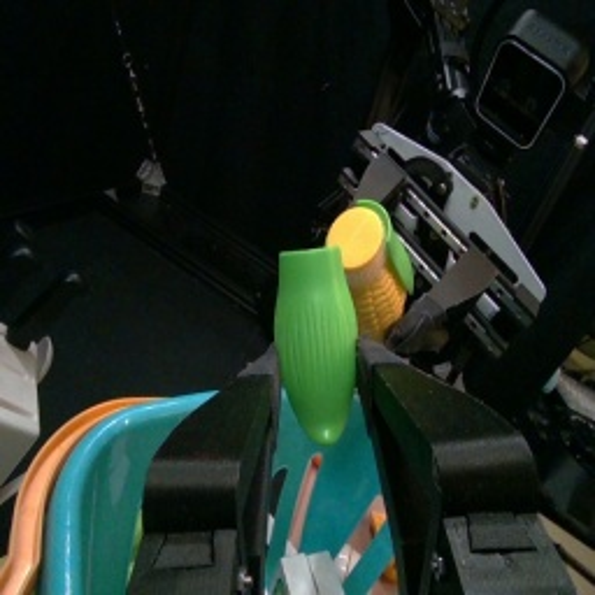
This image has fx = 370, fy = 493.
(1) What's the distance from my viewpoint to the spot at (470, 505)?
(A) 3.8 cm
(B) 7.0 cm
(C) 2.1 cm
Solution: B
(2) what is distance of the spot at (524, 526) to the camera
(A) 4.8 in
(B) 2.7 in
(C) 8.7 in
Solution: B
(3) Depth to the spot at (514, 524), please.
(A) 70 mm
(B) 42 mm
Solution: A
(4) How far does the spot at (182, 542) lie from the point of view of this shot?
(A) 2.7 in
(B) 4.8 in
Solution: A
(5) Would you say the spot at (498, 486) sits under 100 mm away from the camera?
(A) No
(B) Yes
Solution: B
